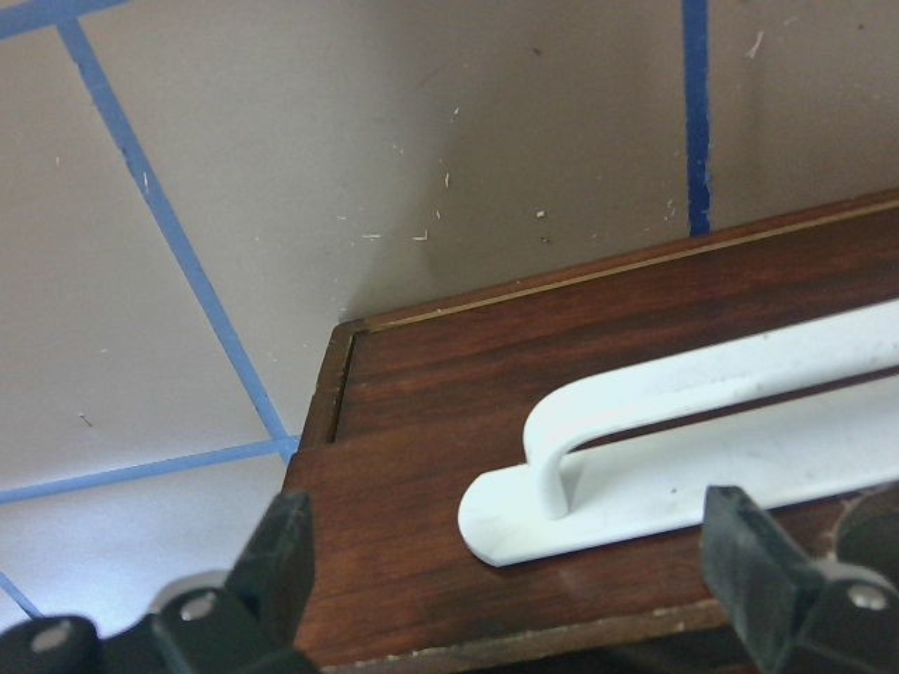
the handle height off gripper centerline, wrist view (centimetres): up: 3.2
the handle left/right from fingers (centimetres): right: 8.3
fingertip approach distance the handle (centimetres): 1.8
